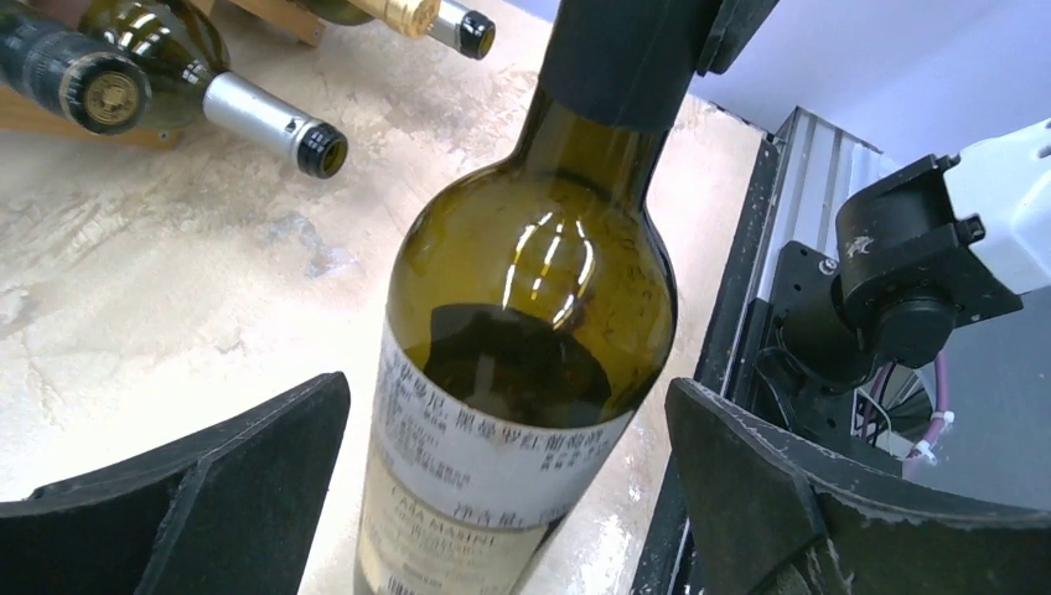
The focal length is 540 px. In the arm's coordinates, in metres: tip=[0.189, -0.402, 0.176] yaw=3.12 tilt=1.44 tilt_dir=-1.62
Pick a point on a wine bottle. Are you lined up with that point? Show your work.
Wine bottle: pixel (162, 31)
Going straight down, the gripper lands at: (506, 388)
Offset right in the image ≈ -0.173 m
Offset up in the image ≈ 0.199 m
Image right, in the arm's axes = (cos(yaw), sin(yaw)) = (cos(3.12), sin(3.12)) = (-1.000, 0.022)
Image up, in the arm's axes = (-sin(yaw), cos(yaw)) = (-0.022, -1.000)
Move = offset right × image right + offset up × image up = -0.173 × (-1.000, 0.022) + 0.199 × (-0.022, -1.000) = (0.169, -0.203) m
Goal = tip + move = (0.189, -0.402) + (0.169, -0.203) = (0.358, -0.605) m
Length of the move = √(0.169² + (-0.203)²) = 0.264 m
Lined up (within 0.02 m)? 0.264 ≥ 0.02, so no
